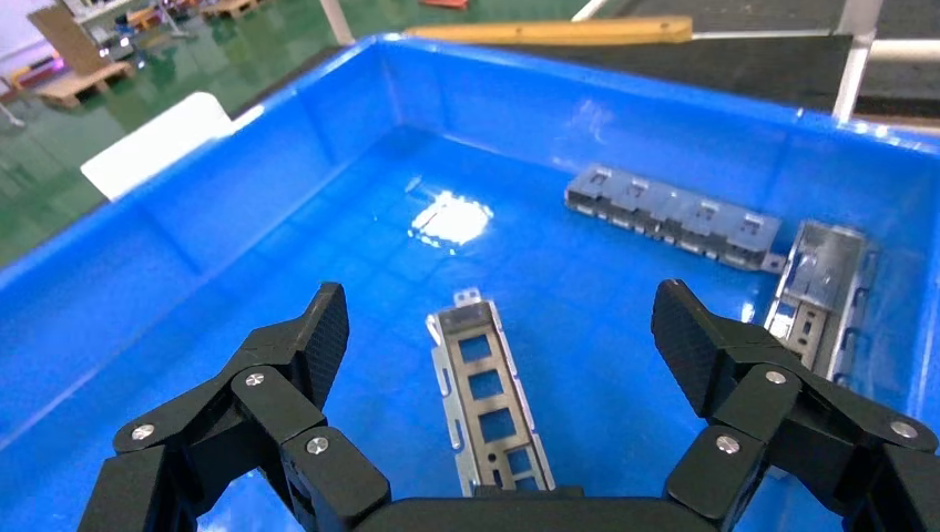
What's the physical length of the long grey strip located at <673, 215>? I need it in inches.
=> About 4.7 in
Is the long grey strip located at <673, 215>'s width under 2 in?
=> Yes
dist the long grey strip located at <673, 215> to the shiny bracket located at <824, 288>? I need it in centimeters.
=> About 8.5 cm
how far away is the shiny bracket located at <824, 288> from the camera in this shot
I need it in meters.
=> About 0.222 m
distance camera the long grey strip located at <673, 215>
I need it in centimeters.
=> About 28.1 cm
